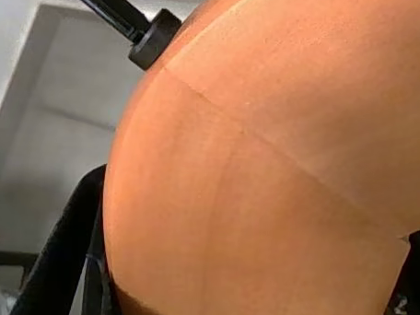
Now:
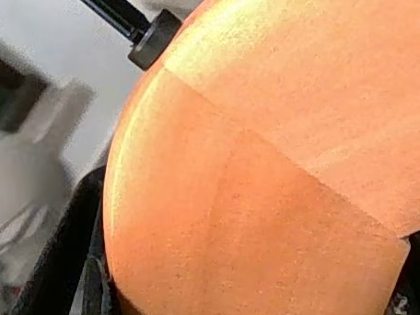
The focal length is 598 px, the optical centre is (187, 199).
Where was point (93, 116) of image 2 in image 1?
out of view
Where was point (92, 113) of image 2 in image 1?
out of view
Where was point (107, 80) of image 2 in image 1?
out of view
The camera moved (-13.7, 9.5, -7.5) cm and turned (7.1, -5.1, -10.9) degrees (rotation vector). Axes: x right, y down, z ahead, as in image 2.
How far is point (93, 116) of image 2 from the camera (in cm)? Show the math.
Same point in image 1: out of view, so can't triangulate
Depth by eye ≈ 161.6 cm
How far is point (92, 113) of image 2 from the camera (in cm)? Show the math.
Same point in image 1: out of view, so can't triangulate
Depth by eye ≈ 160.9 cm
